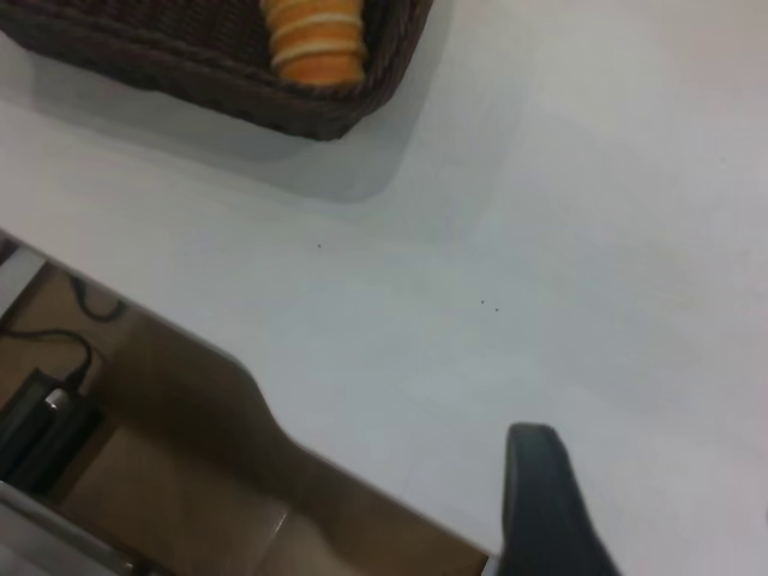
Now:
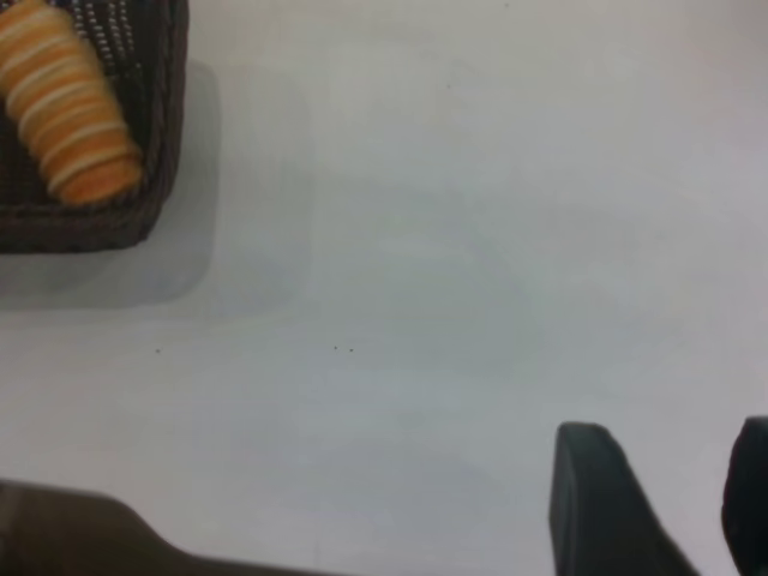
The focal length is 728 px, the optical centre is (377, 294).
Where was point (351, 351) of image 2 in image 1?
[498, 311]
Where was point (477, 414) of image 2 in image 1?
[602, 417]
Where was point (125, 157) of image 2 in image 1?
[351, 54]
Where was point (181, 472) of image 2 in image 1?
[307, 365]
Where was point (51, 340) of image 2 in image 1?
[228, 204]
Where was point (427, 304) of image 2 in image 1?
[589, 292]
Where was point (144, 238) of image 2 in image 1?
[340, 136]
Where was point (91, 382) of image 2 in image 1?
[253, 254]
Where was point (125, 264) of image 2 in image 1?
[314, 156]
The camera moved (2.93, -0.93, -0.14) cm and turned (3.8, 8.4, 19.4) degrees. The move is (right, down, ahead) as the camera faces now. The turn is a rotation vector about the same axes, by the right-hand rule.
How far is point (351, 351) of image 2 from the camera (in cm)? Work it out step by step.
Same point in image 1: (498, 311)
Lens distortion: small
With the camera's turn undone = (498, 311) rotated by (-3.8, -8.4, -19.4) degrees = (399, 335)
Parallax in x = 399 - 351 = 48 px
Pixels from centre = 399 - 377 = 22 px
Depth = (focal length * move right - pixels from centre * move ahead) / parallax = (728 * 2.93 - 22 * (-0.14)) / 48 = (2133.04 - (-3.08)) / 48 = 2136.12 / 48 = 44.5 cm
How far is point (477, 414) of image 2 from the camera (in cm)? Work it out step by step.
Same point in image 1: (602, 417)
Lens distortion: small
With the camera's turn undone = (602, 417) rotated by (-3.8, -8.4, -19.4) degrees = (528, 399)
Parallax in x = 528 - 477 = 51 px
Pixels from centre = 528 - 377 = 151 px
Depth = (focal length * move right - pixels from centre * move ahead) / parallax = (728 * 2.93 - 151 * (-0.14)) / 51 = (2133.04 - (-21.14)) / 51 = 2154.18 / 51 = 42.2 cm
